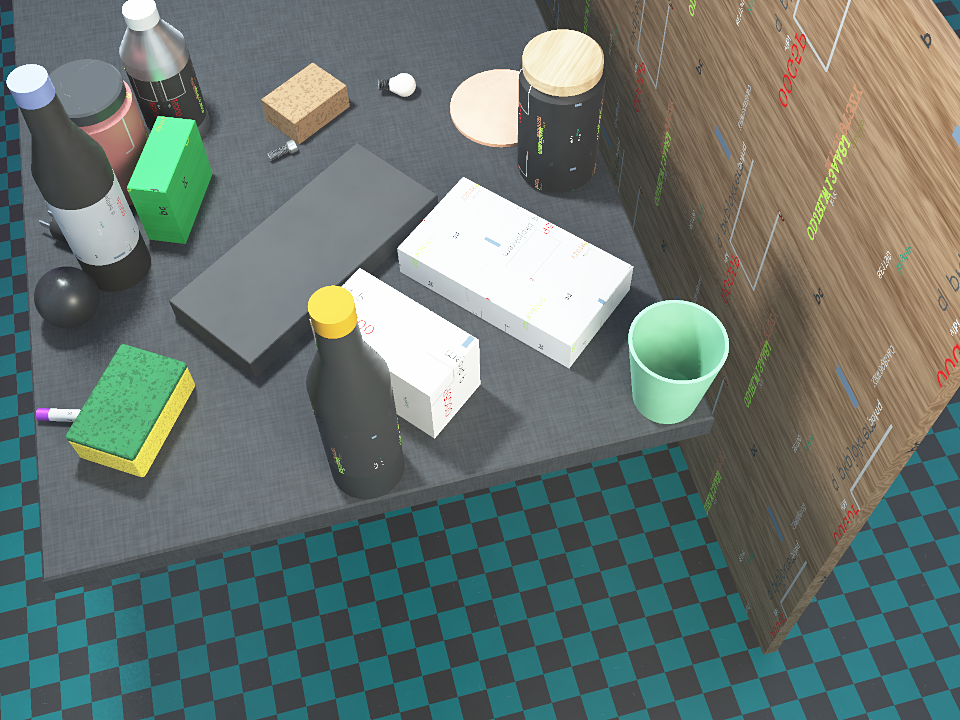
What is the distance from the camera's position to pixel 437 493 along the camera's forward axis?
90.8 centimetres

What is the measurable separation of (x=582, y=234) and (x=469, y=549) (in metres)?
0.812

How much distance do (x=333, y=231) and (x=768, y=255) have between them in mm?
539

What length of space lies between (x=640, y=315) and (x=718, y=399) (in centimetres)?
72.4

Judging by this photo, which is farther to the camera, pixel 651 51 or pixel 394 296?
pixel 651 51

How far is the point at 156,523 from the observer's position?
88.1 cm

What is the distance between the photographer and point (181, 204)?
3.303 feet

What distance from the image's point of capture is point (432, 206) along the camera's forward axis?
103.0 cm

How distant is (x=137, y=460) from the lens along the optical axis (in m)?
0.881

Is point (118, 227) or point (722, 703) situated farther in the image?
point (722, 703)

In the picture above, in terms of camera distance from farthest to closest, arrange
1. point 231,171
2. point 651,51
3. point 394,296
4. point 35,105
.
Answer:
point 651,51 → point 231,171 → point 394,296 → point 35,105

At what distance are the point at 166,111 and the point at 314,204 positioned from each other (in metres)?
0.176

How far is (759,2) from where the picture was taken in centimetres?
114.9

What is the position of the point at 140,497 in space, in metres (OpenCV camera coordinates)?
(-0.274, 0.111, 0.893)

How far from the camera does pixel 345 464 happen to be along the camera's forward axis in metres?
0.840

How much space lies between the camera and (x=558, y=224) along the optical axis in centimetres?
103.5

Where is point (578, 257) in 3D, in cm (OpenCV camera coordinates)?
(8.6, -9.0, 96.9)
